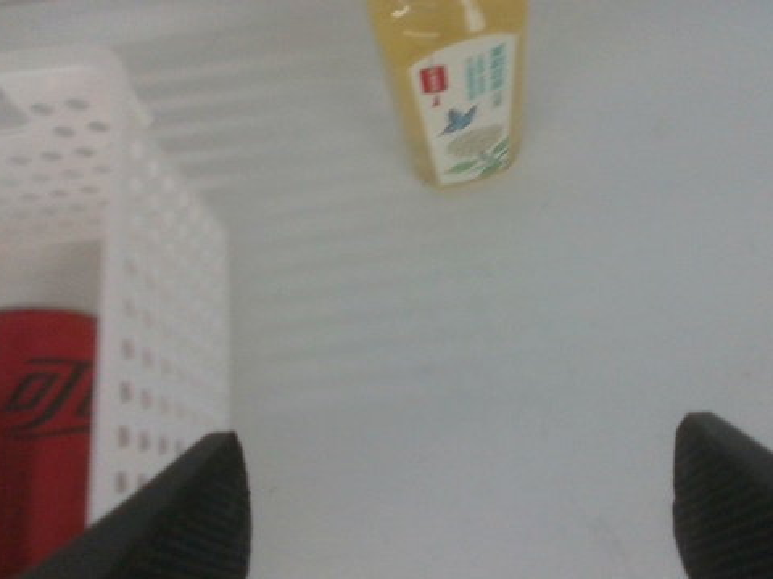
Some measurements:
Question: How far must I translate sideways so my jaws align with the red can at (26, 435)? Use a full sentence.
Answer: The side offset from the fingertips to the red can at (26, 435) works out to 6.7 inches to the left.

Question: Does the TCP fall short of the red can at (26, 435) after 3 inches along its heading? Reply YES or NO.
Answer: YES

